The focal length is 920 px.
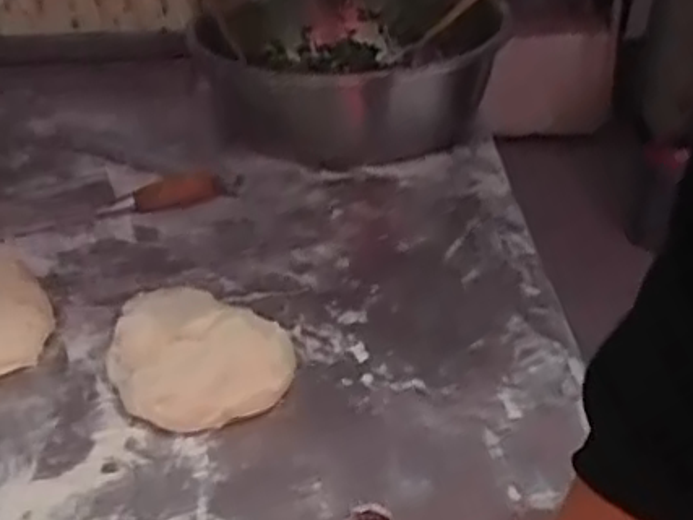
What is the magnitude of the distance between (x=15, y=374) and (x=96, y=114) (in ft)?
1.91

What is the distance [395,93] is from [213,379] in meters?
0.48

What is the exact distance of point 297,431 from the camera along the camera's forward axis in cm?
70.9

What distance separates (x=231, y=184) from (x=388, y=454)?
455 mm

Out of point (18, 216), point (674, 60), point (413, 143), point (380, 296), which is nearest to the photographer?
point (380, 296)

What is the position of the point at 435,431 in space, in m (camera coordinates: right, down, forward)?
(0.069, 0.132, 0.710)

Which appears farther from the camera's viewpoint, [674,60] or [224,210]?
[674,60]

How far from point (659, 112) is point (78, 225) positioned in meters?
1.48

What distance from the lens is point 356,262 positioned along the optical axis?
91.3cm

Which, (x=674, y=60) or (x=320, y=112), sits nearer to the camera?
(x=320, y=112)

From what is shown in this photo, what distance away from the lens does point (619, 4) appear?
104.24 inches

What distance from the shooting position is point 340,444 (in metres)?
0.70

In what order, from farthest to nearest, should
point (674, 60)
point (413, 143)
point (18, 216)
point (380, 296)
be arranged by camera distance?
point (674, 60)
point (413, 143)
point (18, 216)
point (380, 296)

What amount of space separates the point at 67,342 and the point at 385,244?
33.7 centimetres

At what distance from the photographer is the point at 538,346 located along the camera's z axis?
2.607 ft

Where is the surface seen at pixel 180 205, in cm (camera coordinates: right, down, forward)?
(-17.8, -5.9, 98.1)

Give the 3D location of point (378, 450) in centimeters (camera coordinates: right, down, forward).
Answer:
(2.4, 14.4, 69.5)

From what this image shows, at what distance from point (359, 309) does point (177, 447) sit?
0.23m

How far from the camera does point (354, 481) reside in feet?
2.19

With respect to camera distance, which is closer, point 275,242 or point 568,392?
point 568,392

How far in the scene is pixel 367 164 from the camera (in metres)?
1.05

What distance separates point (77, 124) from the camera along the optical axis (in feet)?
3.97

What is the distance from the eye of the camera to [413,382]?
0.75 meters
